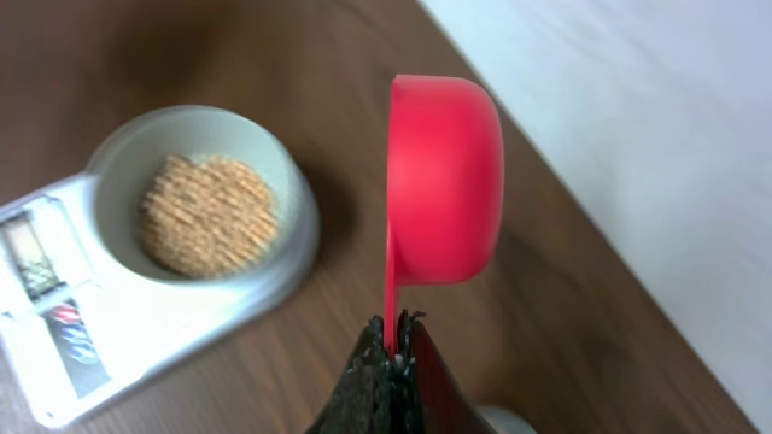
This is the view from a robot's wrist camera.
Relative to the gripper's current aim, how far over and up or down is the bowl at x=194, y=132? Answer in millimeters. Format: JSON Count right and down as positive.
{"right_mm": -133, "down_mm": -11}
Determine whether the scale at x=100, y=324 is within 600 mm of the end-effector fingertips. Format: JSON
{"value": true}
Q: fingertip offset to the red measuring scoop in gripper frame? Answer in millimeters. Format: JSON Count right and down and forward as positive.
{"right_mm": 15, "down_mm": -46, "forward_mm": 19}
By how much should the gripper move forward to bring its tips level with the bowl? Answer in millimeters. Format: JSON
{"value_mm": 200}
